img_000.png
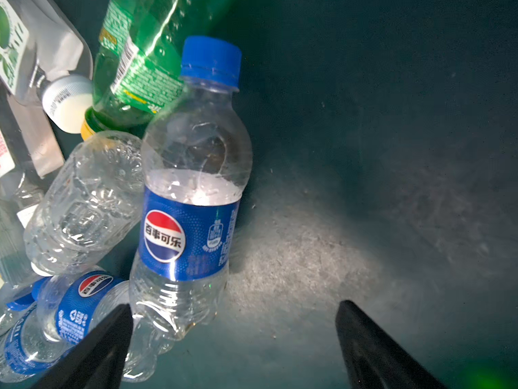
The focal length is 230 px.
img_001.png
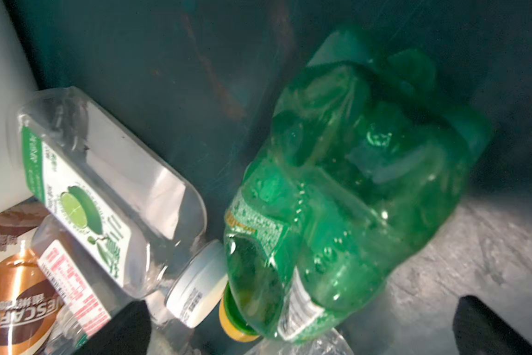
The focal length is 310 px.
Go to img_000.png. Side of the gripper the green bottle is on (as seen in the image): left
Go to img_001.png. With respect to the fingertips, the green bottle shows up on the right side of the frame.
